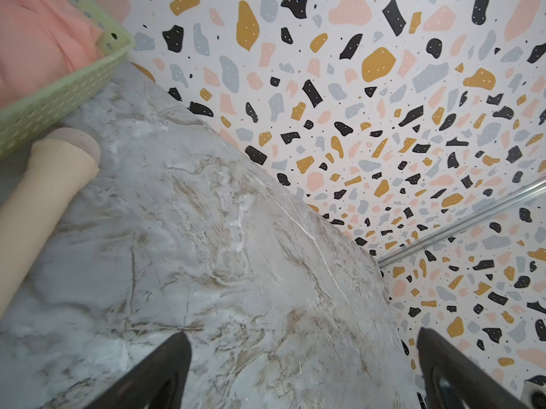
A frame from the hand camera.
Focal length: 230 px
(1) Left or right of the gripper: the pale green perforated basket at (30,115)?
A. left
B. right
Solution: A
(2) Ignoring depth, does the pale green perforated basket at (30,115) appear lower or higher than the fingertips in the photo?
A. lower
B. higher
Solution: B
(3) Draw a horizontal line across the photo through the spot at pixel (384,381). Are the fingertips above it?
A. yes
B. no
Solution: A
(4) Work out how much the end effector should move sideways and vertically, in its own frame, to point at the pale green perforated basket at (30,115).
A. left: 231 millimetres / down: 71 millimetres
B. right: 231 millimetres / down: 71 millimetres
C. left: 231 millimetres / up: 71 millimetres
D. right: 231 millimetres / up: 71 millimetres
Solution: C
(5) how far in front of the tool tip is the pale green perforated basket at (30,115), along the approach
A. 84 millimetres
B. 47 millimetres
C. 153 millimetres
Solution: C
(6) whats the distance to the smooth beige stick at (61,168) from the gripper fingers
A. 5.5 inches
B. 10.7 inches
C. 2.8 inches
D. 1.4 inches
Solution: B
